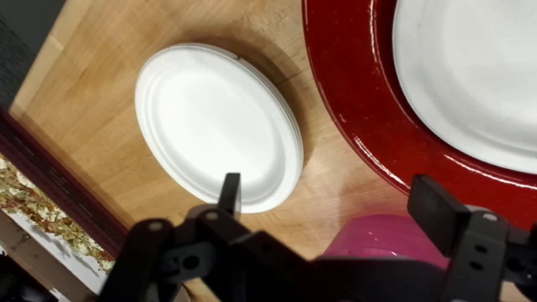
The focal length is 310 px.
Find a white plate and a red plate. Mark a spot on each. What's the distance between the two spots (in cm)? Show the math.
White plate: pixel (219, 126), depth ≈ 25.1 cm
Red plate: pixel (347, 24), depth ≈ 15.6 cm
Offset in the image plane ≈ 9.2 cm
Depth offset = 25.1 - 15.6 = 9.5 cm
Distance = √(offset in the image plane² + depth offset²) = √(9.2² + 9.5²) = 13.2 cm
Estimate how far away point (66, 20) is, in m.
0.269
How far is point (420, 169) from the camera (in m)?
0.181
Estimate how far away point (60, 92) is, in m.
0.335
